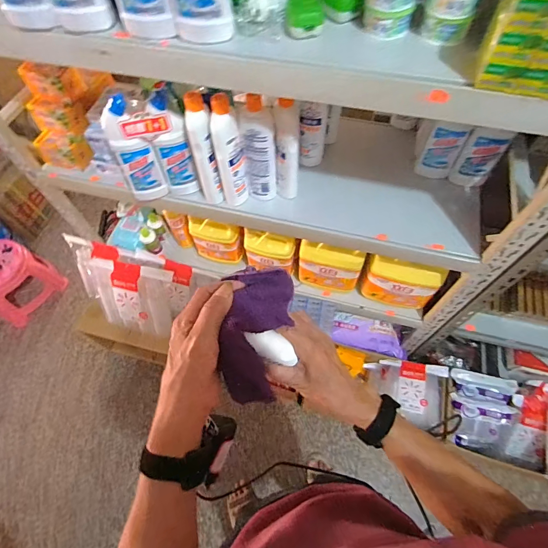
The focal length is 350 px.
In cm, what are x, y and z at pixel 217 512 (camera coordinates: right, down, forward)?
(-20.3, 86.5, 126.3)

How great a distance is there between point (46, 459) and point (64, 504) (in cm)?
19.5

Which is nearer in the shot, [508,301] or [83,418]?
[508,301]

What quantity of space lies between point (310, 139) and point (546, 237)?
0.509 meters

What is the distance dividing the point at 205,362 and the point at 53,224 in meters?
2.011

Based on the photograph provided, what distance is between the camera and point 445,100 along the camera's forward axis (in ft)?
1.535

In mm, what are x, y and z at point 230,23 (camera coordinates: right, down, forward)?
(-61, -353, 492)

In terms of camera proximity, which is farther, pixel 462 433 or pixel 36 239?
pixel 36 239

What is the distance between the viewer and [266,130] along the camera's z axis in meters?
0.677

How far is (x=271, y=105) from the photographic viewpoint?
2.146 feet

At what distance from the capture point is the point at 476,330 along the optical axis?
102.7 centimetres

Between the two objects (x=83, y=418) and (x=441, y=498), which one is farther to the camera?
(x=83, y=418)

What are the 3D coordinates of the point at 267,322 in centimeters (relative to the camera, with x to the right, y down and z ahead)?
(-0.7, 5.4, 38.6)

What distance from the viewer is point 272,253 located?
999 millimetres

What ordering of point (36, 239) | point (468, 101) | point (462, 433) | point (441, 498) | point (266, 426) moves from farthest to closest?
point (36, 239)
point (266, 426)
point (462, 433)
point (468, 101)
point (441, 498)

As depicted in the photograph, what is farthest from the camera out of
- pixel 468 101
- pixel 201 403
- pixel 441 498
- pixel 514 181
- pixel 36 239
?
pixel 36 239

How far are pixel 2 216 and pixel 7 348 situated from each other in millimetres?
644

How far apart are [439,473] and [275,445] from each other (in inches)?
43.14

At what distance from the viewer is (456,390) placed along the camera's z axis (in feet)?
3.878

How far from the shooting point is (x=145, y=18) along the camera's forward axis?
0.502m

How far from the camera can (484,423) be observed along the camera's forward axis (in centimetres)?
112.7

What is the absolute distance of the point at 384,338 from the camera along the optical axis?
4.151 feet

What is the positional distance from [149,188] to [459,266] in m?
0.743
